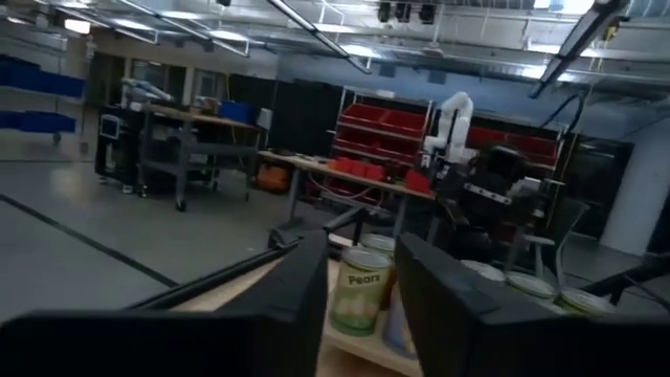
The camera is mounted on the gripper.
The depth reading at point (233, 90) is 5.25m.
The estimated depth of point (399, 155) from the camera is 4.07m.
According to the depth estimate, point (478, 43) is 3.99m from the camera.
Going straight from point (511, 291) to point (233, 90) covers 5.67m.
